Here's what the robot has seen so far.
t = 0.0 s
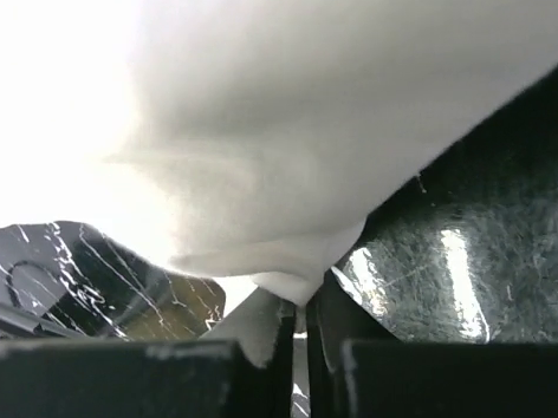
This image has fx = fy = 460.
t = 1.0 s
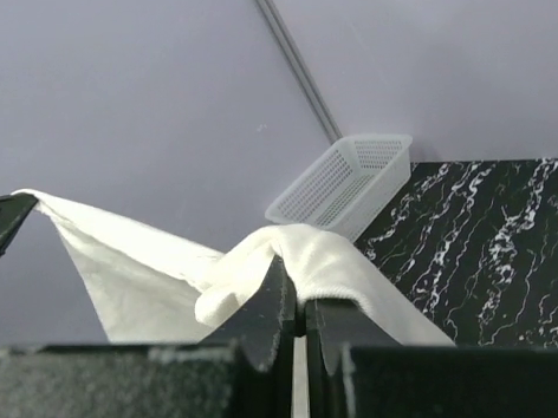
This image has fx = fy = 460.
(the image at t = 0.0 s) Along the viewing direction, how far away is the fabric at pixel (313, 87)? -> ~0.099 m
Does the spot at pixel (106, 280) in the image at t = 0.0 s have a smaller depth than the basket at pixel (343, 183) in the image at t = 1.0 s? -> yes
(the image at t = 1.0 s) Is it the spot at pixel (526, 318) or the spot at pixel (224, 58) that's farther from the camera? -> the spot at pixel (224, 58)
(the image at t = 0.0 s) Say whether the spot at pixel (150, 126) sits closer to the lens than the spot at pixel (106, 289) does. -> yes
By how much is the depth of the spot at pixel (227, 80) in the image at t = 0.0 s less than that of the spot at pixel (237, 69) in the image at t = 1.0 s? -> 0.990 m
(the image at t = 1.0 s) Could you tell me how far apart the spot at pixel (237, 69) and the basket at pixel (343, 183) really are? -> ~0.420 m
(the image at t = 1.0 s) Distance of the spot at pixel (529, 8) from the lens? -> ~0.757 m
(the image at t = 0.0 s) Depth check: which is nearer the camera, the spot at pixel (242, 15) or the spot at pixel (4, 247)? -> the spot at pixel (242, 15)
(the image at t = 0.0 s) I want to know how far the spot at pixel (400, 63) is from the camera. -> ~0.088 m
